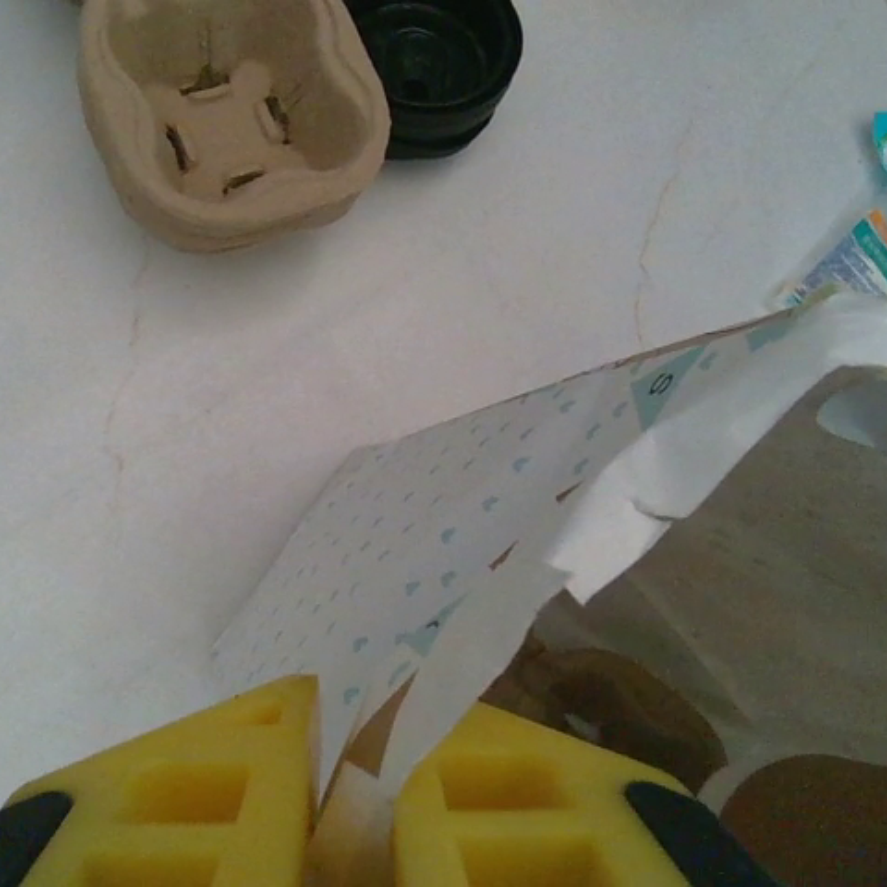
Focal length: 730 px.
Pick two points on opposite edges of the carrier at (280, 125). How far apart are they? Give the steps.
Actual size ≈ 11.3 cm
Edges: (87, 125), (390, 125)
Size in pixels = 390 - 87 = 303 px
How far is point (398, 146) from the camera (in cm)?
33.1
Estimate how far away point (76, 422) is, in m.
0.31
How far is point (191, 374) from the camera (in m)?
0.32
